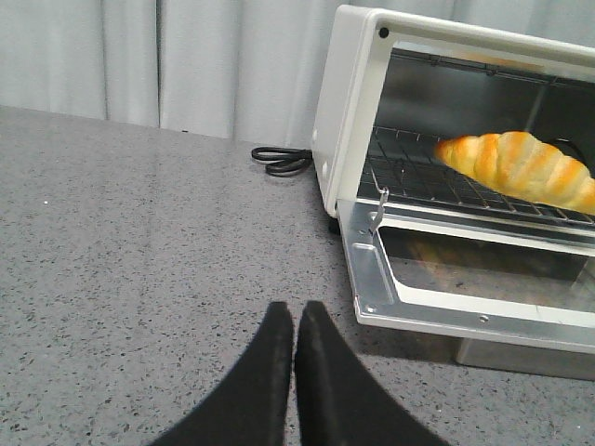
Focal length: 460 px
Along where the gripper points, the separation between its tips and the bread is 27 cm.
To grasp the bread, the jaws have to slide right.
